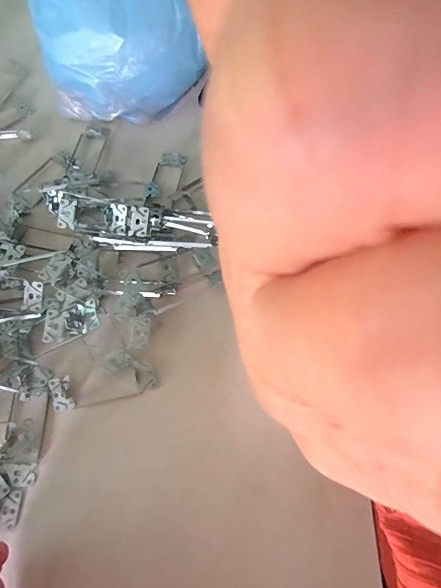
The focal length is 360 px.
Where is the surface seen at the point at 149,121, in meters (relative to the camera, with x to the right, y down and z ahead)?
(-0.098, -0.237, 0.496)

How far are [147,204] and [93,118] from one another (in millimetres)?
156

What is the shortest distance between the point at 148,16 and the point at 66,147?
19.4cm

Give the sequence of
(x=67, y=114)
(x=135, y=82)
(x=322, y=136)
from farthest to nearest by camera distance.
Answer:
(x=67, y=114) → (x=135, y=82) → (x=322, y=136)

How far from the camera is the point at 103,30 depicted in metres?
0.407

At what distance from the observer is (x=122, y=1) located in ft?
1.316

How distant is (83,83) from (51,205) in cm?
16.4

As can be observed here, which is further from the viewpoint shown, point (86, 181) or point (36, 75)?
point (36, 75)

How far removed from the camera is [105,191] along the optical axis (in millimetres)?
456

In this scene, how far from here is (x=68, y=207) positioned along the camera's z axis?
41.5 centimetres

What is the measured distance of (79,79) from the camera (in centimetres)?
44.8

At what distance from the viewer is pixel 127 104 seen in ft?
1.540

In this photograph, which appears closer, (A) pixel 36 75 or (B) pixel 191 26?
(B) pixel 191 26

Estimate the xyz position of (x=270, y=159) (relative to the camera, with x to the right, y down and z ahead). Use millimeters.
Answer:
(60, -161, 430)

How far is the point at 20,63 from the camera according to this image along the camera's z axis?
1.682ft

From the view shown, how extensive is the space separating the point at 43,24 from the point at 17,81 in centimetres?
11.7

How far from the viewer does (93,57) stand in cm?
42.4

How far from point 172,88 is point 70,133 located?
0.154 m

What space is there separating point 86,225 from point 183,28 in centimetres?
25.7

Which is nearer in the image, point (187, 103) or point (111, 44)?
point (111, 44)

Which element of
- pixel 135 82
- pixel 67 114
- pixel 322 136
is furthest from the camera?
pixel 67 114

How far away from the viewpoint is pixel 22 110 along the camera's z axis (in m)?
0.507

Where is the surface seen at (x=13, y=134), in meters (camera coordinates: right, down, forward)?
(-0.275, -0.212, 0.480)
